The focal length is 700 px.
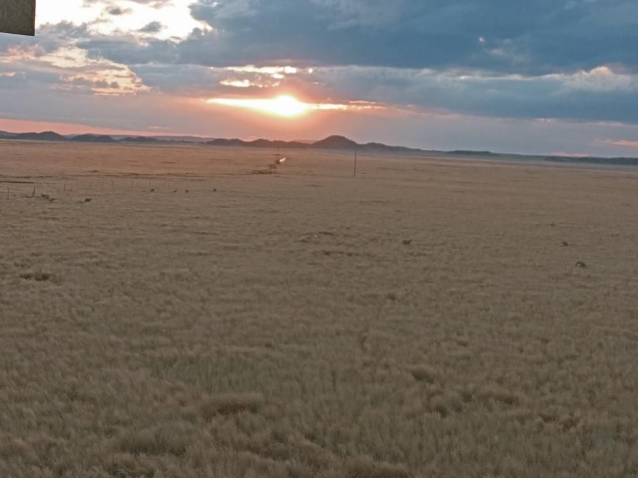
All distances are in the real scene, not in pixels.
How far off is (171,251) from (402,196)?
85.2 ft

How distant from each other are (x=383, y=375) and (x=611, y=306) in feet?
22.4

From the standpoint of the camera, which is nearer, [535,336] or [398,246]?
[535,336]

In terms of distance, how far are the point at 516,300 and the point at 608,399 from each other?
577 cm

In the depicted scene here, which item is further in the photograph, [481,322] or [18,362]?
[481,322]

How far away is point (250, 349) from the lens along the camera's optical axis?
9.94m

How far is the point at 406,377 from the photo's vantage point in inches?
349

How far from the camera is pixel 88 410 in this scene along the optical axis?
24.5ft

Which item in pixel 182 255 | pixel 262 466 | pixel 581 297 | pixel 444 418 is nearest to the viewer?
pixel 262 466

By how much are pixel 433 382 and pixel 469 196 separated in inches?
1508

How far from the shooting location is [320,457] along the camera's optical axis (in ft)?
21.2

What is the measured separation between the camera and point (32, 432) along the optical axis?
6807 mm

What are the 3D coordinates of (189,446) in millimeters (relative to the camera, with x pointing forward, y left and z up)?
(6654, 1195, -1912)

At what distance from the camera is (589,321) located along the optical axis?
12389 mm

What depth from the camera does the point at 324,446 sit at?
267 inches

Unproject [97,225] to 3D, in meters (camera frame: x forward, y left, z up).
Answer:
(23.97, 7.55, 0.49)

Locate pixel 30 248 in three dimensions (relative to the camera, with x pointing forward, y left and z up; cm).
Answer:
(1840, 754, -22)

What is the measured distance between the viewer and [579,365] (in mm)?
9653

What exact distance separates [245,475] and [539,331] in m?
6.88

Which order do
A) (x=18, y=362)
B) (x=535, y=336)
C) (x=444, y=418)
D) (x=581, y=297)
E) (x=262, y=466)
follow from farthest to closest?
1. (x=581, y=297)
2. (x=535, y=336)
3. (x=18, y=362)
4. (x=444, y=418)
5. (x=262, y=466)

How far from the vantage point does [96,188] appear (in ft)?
136

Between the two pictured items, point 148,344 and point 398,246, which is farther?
point 398,246

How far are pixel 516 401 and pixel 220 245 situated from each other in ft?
43.6
